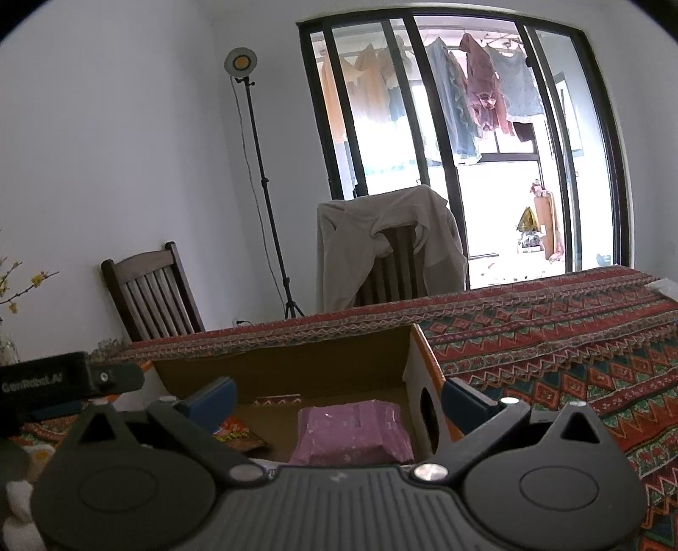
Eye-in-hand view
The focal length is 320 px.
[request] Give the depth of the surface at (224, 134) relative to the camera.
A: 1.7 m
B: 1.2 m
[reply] A
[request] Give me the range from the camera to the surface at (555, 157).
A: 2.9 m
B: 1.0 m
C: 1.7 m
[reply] C
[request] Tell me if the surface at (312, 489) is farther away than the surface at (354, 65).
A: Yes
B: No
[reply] B
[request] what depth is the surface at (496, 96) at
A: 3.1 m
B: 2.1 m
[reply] B
